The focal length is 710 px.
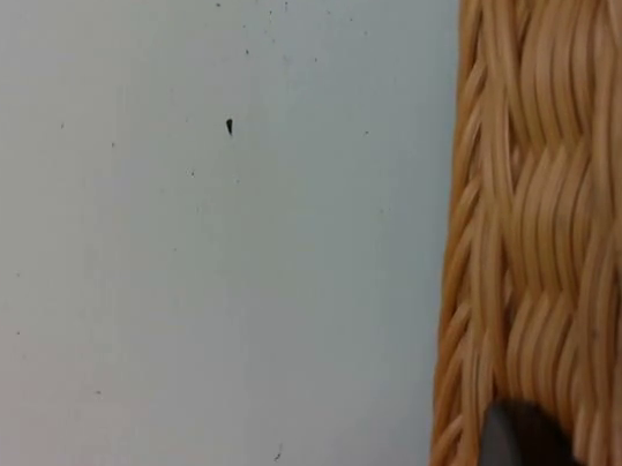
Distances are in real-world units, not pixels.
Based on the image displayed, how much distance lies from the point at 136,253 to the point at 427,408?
135mm

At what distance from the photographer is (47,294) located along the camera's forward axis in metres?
0.210

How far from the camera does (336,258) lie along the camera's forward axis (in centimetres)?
26.3

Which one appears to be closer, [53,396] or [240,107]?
[53,396]

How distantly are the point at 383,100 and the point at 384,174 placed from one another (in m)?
0.028

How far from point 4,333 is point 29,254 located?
24 millimetres

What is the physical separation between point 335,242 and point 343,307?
25 mm

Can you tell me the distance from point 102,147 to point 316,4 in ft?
0.315

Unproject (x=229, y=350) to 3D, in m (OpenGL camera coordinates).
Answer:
(-0.028, -0.040, -0.240)

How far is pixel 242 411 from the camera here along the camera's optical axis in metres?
0.243

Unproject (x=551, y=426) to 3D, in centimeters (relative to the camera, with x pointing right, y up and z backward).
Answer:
(3.5, -2.8, -10.3)

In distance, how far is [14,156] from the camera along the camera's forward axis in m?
0.206

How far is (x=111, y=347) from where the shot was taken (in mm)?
220

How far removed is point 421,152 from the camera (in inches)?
11.22

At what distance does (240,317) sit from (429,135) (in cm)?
10.9

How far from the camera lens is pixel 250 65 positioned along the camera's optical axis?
0.247 metres

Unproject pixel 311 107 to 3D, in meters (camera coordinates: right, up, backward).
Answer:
(0.000, 0.045, -0.258)

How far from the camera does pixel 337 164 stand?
10.37 inches

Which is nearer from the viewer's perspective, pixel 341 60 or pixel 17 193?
pixel 17 193

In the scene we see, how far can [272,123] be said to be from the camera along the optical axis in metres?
0.250
